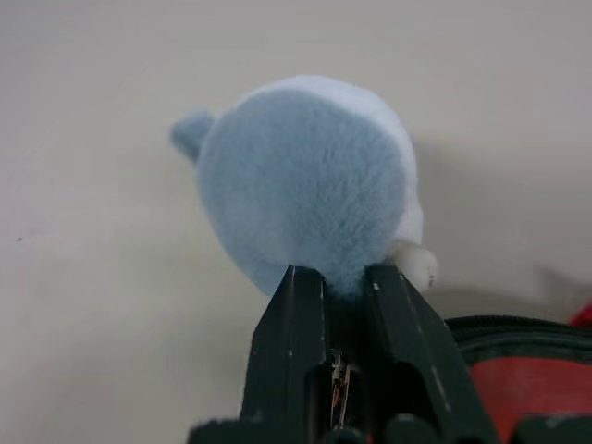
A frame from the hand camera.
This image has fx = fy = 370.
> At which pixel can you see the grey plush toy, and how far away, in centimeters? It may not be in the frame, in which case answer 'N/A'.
(310,177), 8.0 centimetres
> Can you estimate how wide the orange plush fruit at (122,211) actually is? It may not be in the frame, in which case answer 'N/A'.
N/A
